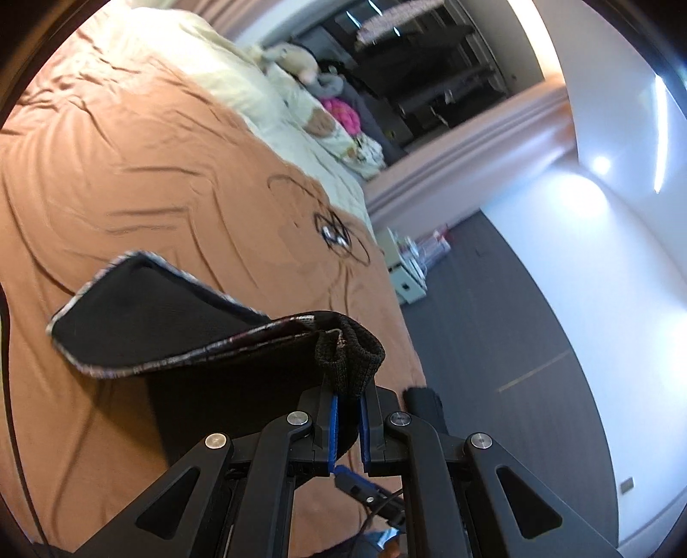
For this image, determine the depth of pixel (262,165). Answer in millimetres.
642 millimetres.
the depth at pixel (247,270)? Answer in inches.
17.3 inches.
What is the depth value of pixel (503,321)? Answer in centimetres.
142.3 centimetres.
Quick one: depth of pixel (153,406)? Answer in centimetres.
20.0 centimetres.
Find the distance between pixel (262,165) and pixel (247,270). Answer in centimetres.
38.2 centimetres.
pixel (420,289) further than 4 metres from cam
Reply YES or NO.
NO.
